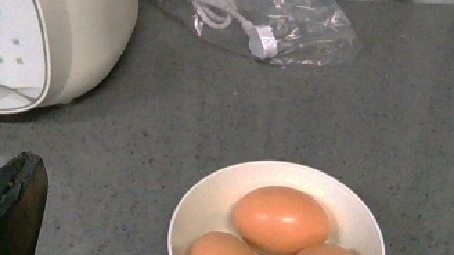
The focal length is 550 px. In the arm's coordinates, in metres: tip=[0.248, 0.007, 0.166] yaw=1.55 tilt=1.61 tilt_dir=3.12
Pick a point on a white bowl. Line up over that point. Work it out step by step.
White bowl: pixel (204, 209)
Spot straight below the gripper: below the picture
Gap right in the picture ≈ -0.022 m
Gap up in the picture ≈ 0.173 m
Picture right, in the arm's axes = (cos(yaw), sin(yaw)) = (cos(1.55), sin(1.55)) = (0.021, 1.000)
Picture up, in the arm's axes = (-sin(yaw), cos(yaw)) = (-1.000, 0.021)
Move = gap right × picture right + gap up × picture up = -0.022 × (0.021, 1.000) + 0.173 × (-1.000, 0.021) = (-0.173, -0.018) m
Goal = tip + move = (0.248, 0.007) + (-0.173, -0.018) = (0.075, -0.011) m
Distance to move = √((-0.173)² + (-0.018)²) = 0.174 m
Lined up to begin with (within 0.02 m)? 0.174 ≥ 0.02, so no
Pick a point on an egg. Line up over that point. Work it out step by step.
Egg: pixel (277, 219)
Spot straight below the gripper: below the picture
Gap right in the picture ≈ 0.022 m
Gap up in the picture ≈ 0.160 m
Picture right, in the arm's axes = (cos(yaw), sin(yaw)) = (cos(1.55), sin(1.55)) = (0.021, 1.000)
Picture up, in the arm's axes = (-sin(yaw), cos(yaw)) = (-1.000, 0.021)
Move = gap right × picture right + gap up × picture up = 0.022 × (0.021, 1.000) + 0.160 × (-1.000, 0.021) = (-0.160, 0.025) m
Goal = tip + move = (0.248, 0.007) + (-0.160, 0.025) = (0.088, 0.032) m
Distance to move = √((-0.160)² + 0.025²) = 0.162 m
Lined up to begin with (within 0.02 m)? 0.162 ≥ 0.02, so no
